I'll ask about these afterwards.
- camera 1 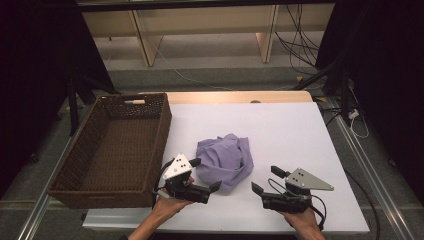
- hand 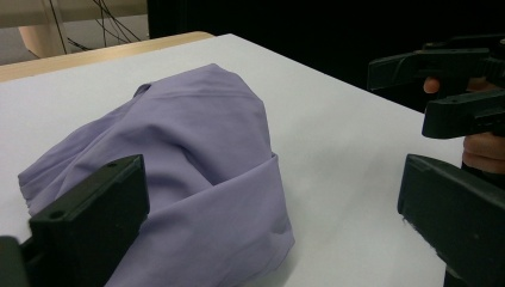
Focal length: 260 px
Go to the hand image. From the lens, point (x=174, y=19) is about 1336 mm away.
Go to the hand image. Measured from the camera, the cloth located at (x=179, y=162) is 157 mm away.
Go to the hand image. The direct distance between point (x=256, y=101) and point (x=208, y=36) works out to 530 mm.
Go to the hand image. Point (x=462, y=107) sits 140 mm from the camera.
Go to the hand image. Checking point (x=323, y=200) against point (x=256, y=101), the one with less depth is point (x=256, y=101).
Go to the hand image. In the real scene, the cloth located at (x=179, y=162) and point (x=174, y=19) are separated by 1396 mm, point to point.
